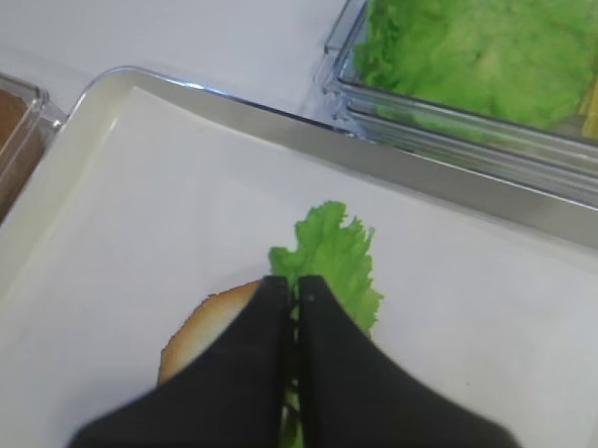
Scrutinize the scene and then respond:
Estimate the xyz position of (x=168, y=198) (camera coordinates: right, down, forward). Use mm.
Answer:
(-79, -16, 297)

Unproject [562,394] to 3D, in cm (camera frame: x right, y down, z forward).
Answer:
(11.1, 7.2, 21.2)

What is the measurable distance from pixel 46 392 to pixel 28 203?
0.111 metres

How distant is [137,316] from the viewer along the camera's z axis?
276 mm

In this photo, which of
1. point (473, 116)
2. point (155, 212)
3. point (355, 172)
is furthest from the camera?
point (155, 212)

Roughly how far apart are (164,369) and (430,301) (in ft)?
0.430

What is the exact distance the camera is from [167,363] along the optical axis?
0.237 m

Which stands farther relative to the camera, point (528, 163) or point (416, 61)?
point (416, 61)

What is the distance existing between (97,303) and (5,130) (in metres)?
0.123

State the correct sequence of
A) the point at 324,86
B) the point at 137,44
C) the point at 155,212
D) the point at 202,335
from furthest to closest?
1. the point at 137,44
2. the point at 155,212
3. the point at 202,335
4. the point at 324,86

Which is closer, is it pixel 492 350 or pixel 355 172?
pixel 492 350

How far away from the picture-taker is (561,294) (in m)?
0.224

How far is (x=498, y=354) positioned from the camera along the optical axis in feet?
0.732

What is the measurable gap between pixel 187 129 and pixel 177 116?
1.3 centimetres

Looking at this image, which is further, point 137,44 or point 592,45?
point 137,44

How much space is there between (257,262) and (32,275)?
146mm

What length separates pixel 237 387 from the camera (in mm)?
69

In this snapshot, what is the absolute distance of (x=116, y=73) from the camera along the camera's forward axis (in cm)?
31.1

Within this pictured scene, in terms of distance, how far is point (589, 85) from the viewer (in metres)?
0.222

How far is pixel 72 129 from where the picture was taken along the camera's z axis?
1.011 feet

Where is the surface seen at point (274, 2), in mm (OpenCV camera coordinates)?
(-17, -148, 327)

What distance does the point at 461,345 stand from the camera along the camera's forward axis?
22.8 centimetres

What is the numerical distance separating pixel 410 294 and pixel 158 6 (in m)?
0.272
